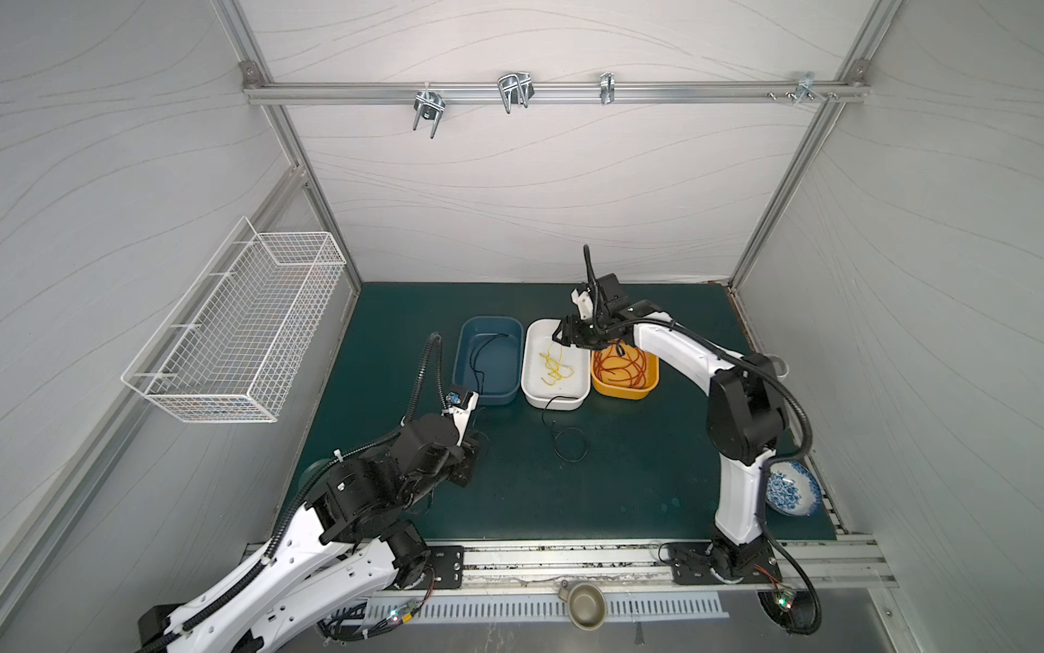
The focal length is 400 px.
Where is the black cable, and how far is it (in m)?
(500, 333), 1.100 m
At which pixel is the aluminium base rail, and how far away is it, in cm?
(644, 566), 76.6 cm
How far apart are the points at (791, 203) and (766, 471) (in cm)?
77.4
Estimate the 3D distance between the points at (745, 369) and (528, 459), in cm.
52.4
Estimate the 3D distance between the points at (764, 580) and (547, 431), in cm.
49.0
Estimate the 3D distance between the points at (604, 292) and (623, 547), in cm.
50.5
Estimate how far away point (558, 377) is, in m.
1.01
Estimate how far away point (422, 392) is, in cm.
48.7
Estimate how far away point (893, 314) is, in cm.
73.8
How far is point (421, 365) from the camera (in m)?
0.48
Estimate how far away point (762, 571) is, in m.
0.74
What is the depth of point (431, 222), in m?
1.09
